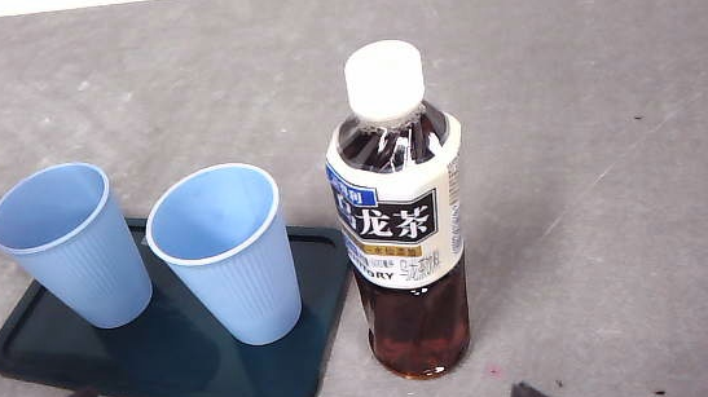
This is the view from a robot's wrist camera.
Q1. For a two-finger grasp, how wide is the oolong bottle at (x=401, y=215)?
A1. 5.5 cm

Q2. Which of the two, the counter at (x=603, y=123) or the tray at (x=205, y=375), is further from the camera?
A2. the counter

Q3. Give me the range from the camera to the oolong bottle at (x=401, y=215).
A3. 25.3 cm

